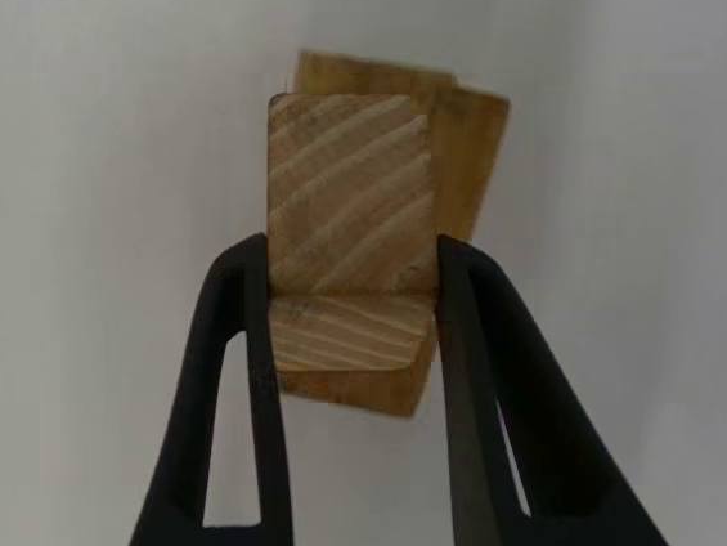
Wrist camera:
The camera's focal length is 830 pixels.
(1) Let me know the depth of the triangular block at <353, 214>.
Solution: 124 mm
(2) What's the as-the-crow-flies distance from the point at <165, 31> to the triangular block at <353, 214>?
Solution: 75 mm
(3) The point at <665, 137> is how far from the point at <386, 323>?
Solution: 93 mm
